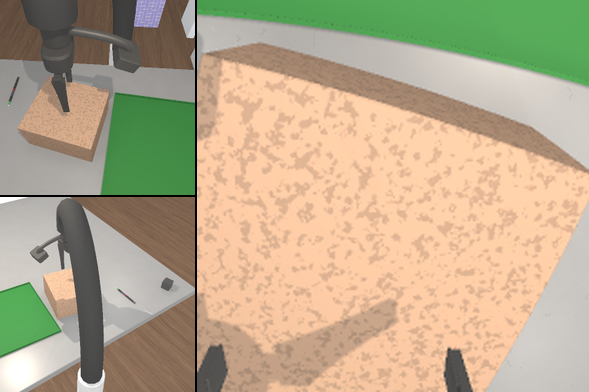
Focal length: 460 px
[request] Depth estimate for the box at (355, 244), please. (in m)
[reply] Approximately 0.190m.
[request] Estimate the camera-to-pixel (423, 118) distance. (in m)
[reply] Approximately 0.172m.
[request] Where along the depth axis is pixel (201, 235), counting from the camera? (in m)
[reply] Approximately 0.186m.
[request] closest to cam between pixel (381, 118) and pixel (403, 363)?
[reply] Pixel (381, 118).
